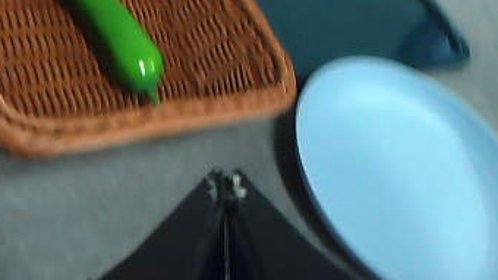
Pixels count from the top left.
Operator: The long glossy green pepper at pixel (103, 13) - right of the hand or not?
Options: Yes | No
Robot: No
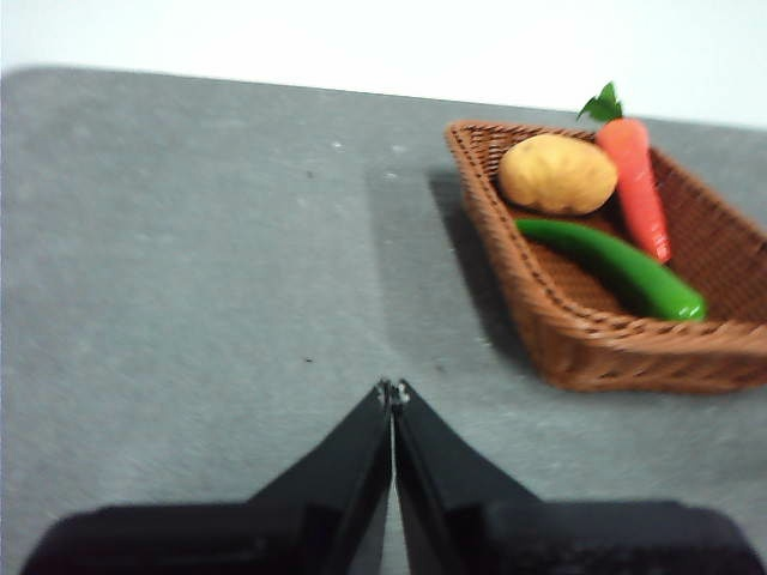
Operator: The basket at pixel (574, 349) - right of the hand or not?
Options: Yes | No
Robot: Yes
